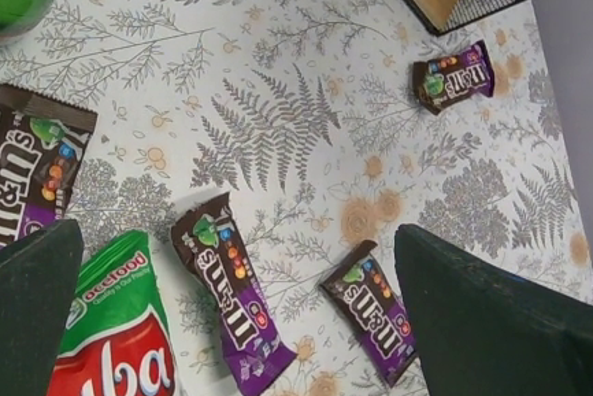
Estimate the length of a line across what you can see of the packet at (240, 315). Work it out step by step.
Actual size ≈ 13.3 cm
Endpoints: (196, 209), (269, 383)
Apparent size = √((269 - 196)² + (383 - 209)²) = 189 px
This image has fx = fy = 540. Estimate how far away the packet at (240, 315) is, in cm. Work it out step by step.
Depth = focal length × actual size / apparent size = 540 × 13.3 / 189 = 38.0 cm
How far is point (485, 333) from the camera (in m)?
0.10
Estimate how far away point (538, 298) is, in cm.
9.1
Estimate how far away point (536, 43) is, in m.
0.67
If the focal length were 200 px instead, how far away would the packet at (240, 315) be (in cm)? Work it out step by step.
Depth = focal length × actual size / apparent size = 200 × 13.3 / 189 = 14.1 cm
